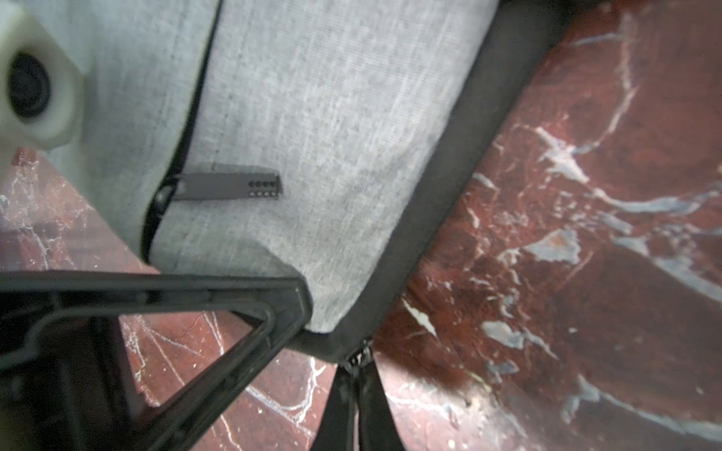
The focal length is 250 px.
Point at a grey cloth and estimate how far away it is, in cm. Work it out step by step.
Pixel: (334, 82)
Edges: (204, 85), (421, 172)
Apparent size = √((421 − 204)² + (172 − 85)²) = 234 px
Physical size ≈ 7.6 cm
Distance from the camera = focal length × physical size ÷ apparent size = 250 × 7.6 ÷ 234 = 8.1 cm
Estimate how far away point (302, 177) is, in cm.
8.3
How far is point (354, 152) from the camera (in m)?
0.078
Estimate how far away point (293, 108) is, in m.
0.080
